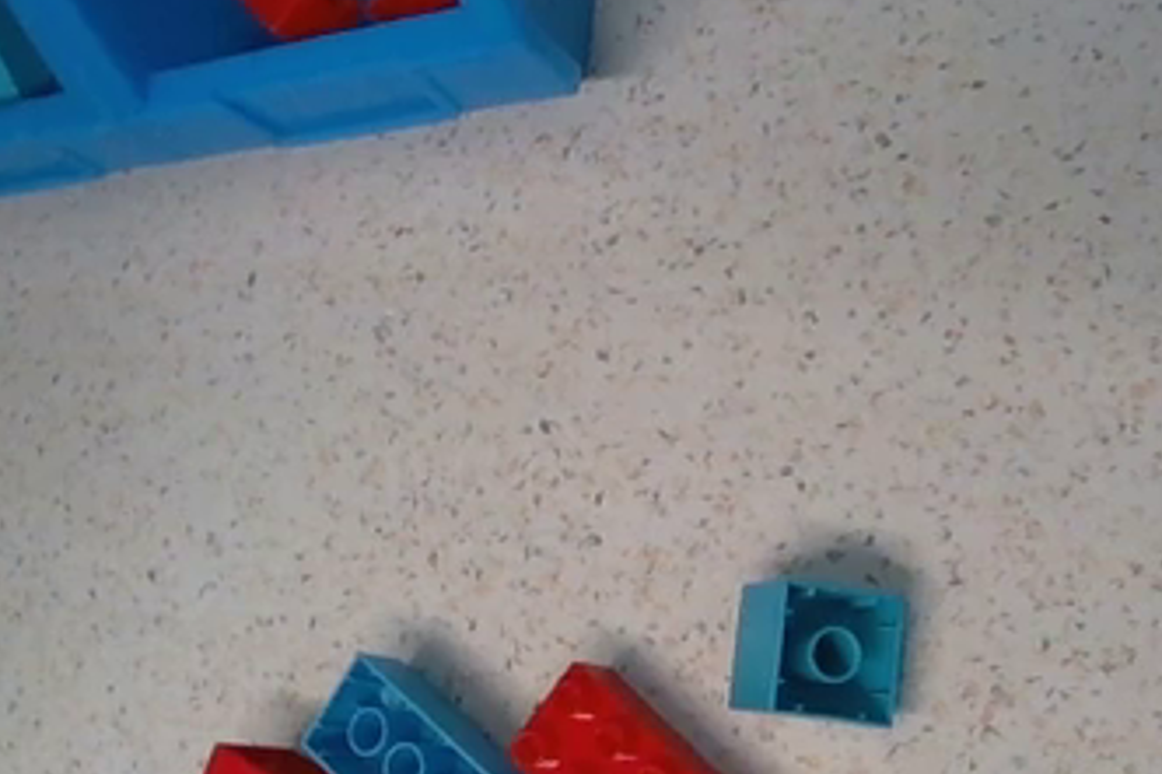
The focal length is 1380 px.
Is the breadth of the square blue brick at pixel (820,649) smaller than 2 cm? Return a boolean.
false
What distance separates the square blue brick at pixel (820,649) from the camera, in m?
0.333 m.
